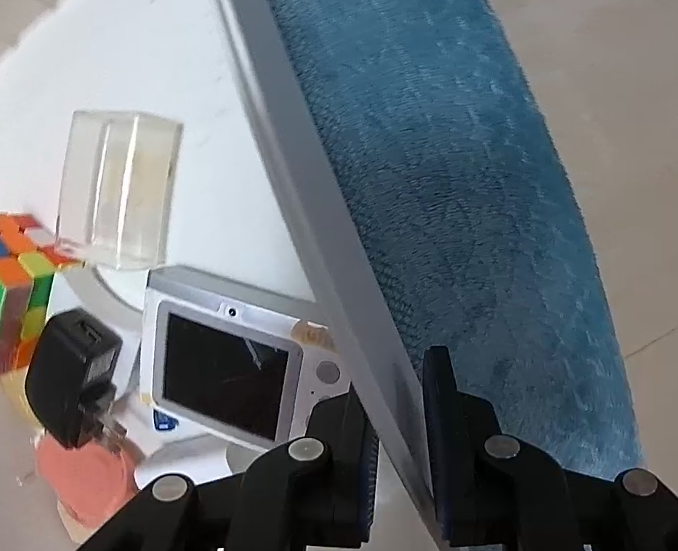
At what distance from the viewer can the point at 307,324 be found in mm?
147

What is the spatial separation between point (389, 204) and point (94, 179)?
138mm

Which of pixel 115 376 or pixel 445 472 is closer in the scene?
pixel 445 472

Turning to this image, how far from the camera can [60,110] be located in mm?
187

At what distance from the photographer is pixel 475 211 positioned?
0.498 feet

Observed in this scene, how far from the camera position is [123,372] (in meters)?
0.17

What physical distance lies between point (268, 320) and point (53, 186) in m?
0.14

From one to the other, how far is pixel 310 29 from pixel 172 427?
18.2cm

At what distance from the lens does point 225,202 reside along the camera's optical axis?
0.564 feet

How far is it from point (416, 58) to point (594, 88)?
76.2cm

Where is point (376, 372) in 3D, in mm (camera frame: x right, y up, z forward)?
(7, -20, 89)

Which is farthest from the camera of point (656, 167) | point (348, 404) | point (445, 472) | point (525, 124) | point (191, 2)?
point (656, 167)

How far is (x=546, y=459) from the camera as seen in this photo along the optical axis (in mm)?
73

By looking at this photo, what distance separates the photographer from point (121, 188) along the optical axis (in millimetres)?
182

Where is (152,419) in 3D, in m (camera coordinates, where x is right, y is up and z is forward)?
(-0.091, -0.069, 0.194)

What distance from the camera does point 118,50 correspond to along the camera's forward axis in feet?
0.58

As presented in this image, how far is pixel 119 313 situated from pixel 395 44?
0.16 meters

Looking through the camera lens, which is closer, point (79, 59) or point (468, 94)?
point (468, 94)

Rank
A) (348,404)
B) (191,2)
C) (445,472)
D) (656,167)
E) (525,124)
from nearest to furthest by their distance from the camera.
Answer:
(445,472) < (348,404) < (525,124) < (191,2) < (656,167)

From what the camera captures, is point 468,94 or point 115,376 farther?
point 115,376

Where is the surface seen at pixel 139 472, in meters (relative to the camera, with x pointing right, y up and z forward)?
(-0.089, -0.086, 0.170)

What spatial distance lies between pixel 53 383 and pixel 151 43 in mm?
151

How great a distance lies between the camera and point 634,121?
2.258 feet
